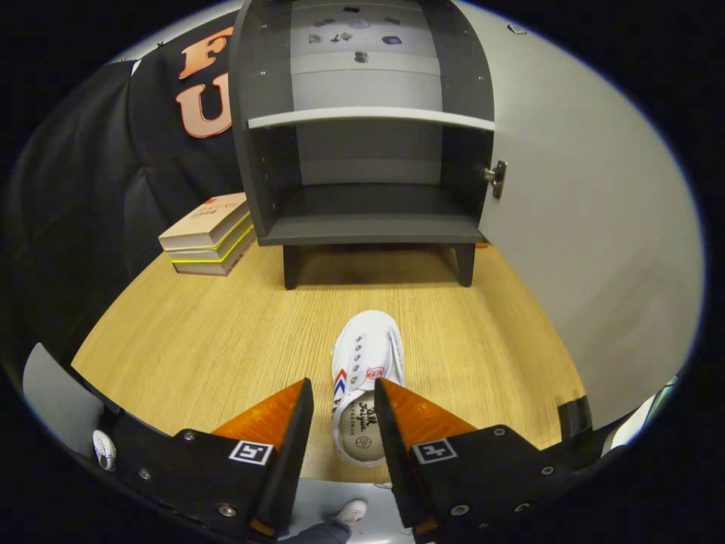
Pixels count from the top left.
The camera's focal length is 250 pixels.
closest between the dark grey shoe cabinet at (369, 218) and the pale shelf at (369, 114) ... The pale shelf.
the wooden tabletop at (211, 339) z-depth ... 307 mm.
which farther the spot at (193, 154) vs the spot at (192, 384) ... The spot at (193, 154).
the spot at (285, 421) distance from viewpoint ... 90 mm.
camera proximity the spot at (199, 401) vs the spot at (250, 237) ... The spot at (199, 401).
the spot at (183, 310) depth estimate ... 359 mm.
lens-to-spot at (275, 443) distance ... 72 mm.
